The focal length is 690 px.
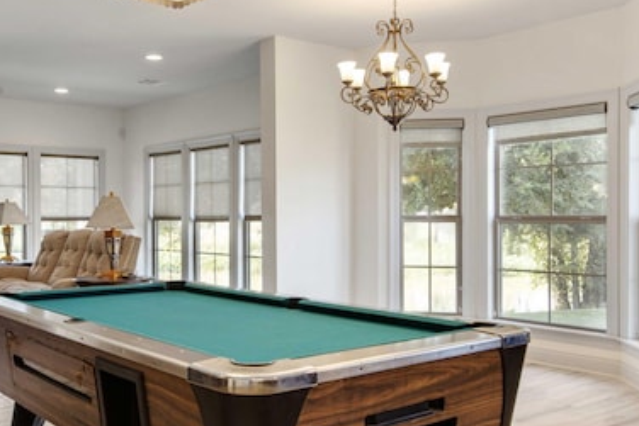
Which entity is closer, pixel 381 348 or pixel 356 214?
pixel 381 348

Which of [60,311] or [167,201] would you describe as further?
[167,201]

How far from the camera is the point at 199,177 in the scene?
26.7 ft

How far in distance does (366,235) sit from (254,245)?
168 centimetres

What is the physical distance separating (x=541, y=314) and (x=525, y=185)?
3.45ft

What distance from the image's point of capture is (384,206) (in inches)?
242

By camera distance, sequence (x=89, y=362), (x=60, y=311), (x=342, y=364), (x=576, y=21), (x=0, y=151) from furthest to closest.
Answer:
(x=0, y=151) → (x=576, y=21) → (x=60, y=311) → (x=89, y=362) → (x=342, y=364)

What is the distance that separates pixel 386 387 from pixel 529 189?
13.8ft

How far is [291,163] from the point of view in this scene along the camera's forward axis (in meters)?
5.71

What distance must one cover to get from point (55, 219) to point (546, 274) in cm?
605

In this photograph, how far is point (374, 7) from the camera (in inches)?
196

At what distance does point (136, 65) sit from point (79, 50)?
75 cm

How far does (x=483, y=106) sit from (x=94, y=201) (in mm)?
5463

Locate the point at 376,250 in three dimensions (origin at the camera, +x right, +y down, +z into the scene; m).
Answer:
(0.49, 0.33, 6.13)

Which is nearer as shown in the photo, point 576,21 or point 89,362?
point 89,362

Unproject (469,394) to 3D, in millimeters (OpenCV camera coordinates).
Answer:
(463, 567, 2203)

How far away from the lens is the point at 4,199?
8272mm

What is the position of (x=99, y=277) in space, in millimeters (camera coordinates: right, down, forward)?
(-1916, 562, 5805)

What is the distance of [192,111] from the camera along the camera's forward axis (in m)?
8.16

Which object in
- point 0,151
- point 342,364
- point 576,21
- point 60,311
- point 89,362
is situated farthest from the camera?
point 0,151

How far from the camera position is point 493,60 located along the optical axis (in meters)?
5.91

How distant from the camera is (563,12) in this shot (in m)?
5.28

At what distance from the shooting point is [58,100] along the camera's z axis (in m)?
8.53
